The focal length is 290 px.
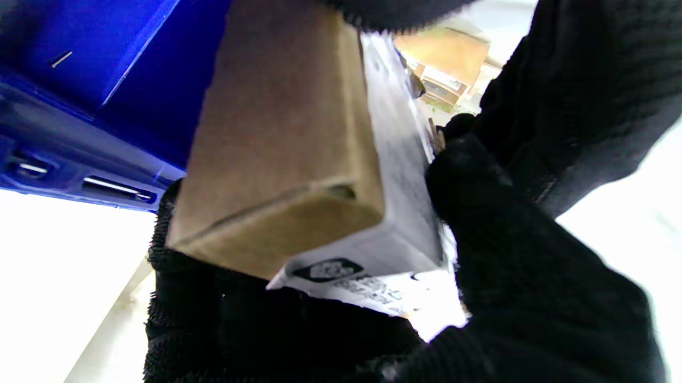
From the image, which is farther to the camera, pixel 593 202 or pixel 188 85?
pixel 593 202

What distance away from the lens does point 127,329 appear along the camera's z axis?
511mm

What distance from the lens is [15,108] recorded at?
72mm

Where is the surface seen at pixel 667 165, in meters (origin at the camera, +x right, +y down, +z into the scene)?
(0.823, -0.073, 0.701)

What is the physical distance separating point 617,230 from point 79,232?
2.985 feet

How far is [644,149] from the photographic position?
0.081 metres

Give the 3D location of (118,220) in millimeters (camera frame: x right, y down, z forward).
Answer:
(-240, 28, 321)

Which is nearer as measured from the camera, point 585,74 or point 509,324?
point 509,324

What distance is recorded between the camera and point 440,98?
0.791 metres

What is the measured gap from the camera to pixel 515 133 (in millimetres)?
118

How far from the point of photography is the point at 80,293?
12.73 inches

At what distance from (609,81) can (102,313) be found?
1.717 ft

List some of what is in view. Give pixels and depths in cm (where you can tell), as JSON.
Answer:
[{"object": "package", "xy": [283, 148]}, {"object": "box wall", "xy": [96, 80], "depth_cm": 22.0}]

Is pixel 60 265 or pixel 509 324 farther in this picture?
pixel 60 265

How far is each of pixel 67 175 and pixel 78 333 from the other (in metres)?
0.408

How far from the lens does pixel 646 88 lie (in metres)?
0.073

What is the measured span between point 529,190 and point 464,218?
2.03 inches

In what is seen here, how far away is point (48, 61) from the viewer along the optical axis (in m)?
0.184
